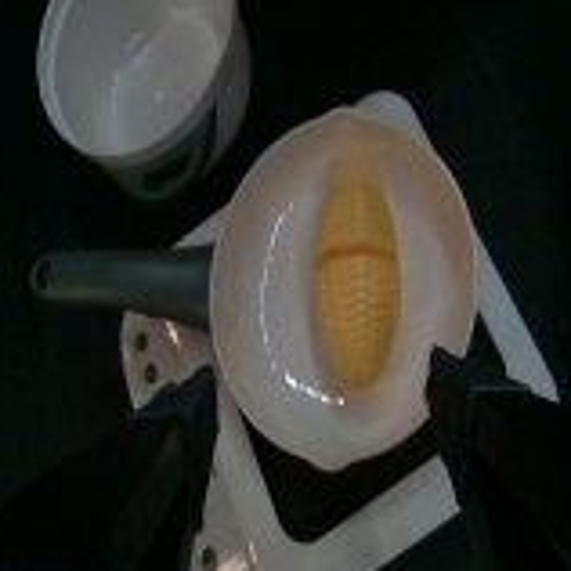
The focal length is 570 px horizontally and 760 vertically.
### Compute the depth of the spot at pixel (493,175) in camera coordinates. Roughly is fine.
0.30 m

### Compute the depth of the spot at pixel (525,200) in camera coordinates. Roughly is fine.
0.29 m

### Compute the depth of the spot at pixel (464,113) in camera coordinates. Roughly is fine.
0.31 m

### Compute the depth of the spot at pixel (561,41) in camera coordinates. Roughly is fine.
0.31 m

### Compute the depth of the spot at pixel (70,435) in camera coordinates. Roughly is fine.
0.32 m

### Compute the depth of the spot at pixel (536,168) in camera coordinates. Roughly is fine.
0.29 m

